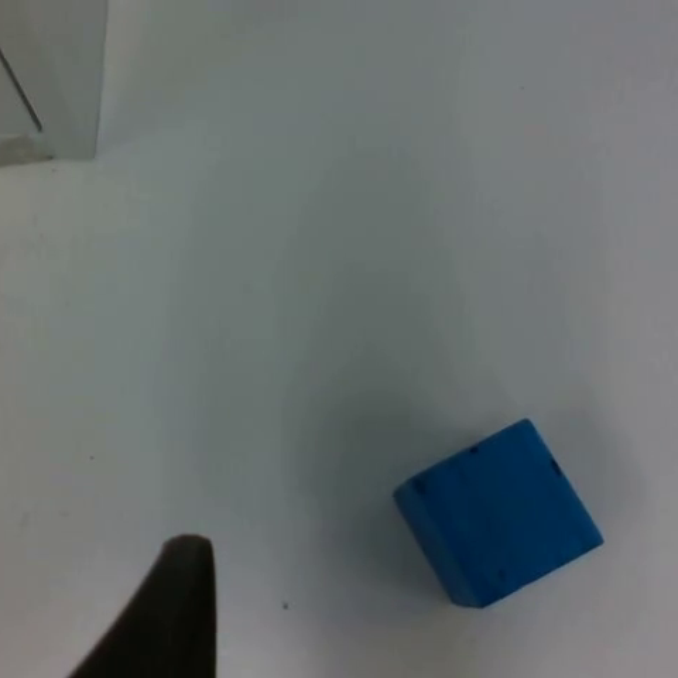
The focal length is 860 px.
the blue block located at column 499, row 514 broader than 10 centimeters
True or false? false
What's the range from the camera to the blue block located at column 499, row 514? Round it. ~30 centimeters
